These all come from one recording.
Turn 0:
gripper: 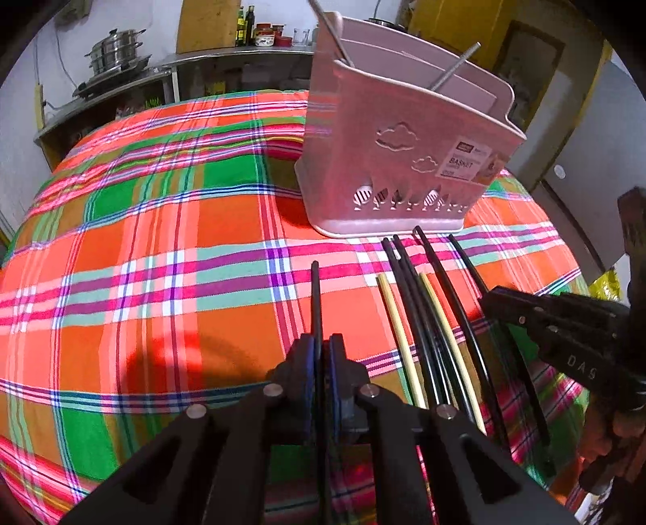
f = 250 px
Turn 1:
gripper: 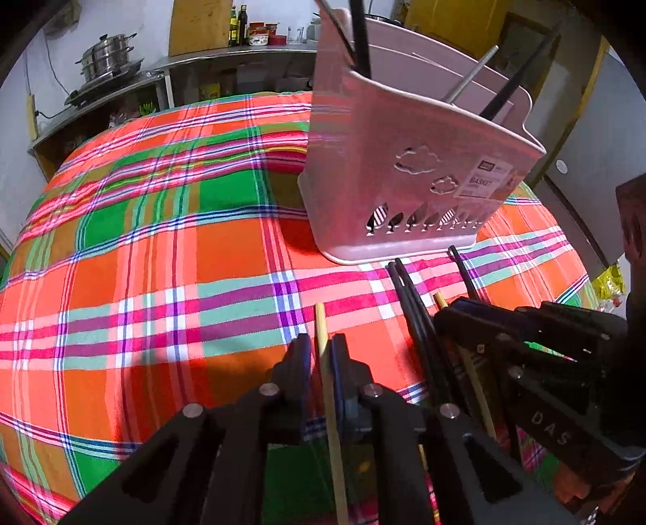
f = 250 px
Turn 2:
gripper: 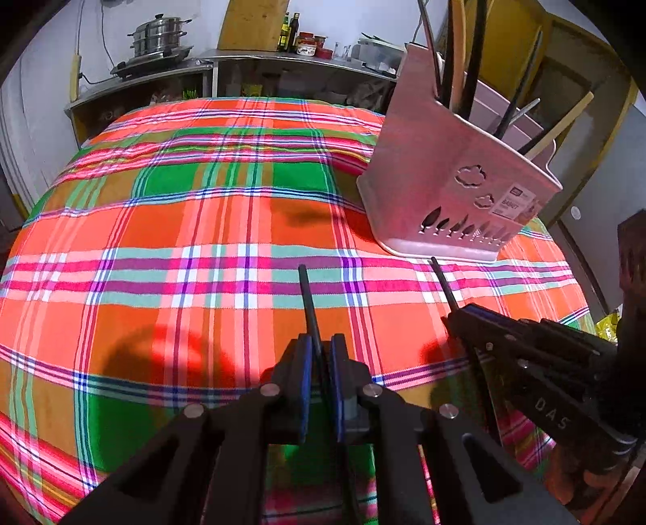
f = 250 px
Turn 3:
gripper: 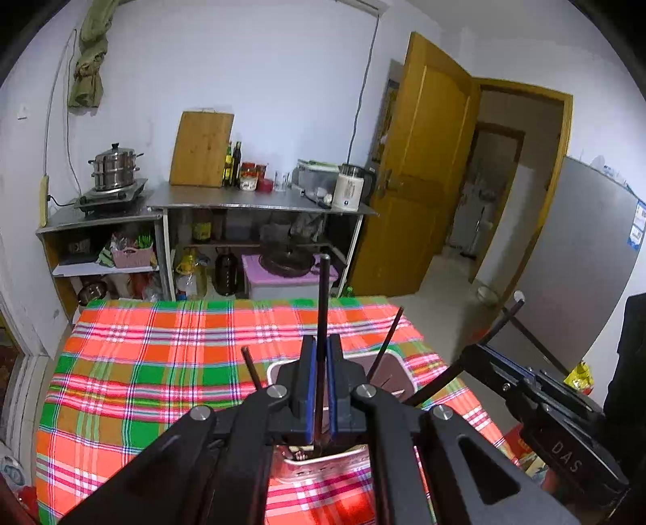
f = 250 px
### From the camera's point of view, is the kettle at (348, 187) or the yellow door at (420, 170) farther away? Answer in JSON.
{"answer": "yellow door"}

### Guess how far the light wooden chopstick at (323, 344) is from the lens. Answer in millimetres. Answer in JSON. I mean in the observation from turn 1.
{"answer_mm": 117}

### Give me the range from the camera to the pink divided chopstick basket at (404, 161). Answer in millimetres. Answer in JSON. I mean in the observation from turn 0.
{"answer_mm": 125}

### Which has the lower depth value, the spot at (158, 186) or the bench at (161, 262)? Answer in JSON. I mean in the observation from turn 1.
{"answer": "bench at (161, 262)"}

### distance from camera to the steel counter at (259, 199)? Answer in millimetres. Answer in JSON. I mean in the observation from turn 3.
{"answer_mm": 1148}

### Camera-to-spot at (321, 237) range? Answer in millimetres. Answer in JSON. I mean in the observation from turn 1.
{"answer_mm": 155}

